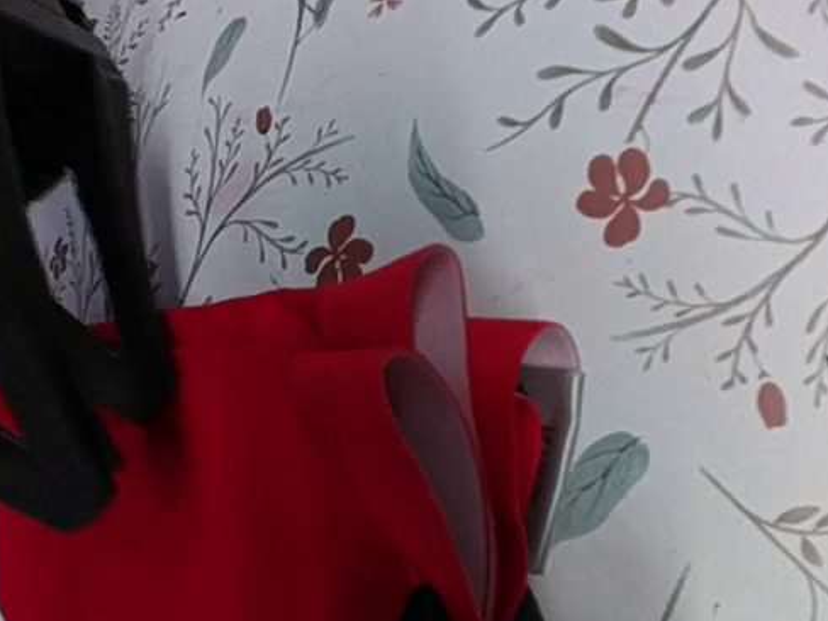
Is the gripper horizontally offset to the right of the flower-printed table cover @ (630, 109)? No.
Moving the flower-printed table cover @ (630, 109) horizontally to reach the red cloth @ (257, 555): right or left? Left.
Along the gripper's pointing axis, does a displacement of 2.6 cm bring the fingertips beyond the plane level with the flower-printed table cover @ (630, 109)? No.
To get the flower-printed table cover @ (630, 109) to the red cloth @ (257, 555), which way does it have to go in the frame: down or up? Down.
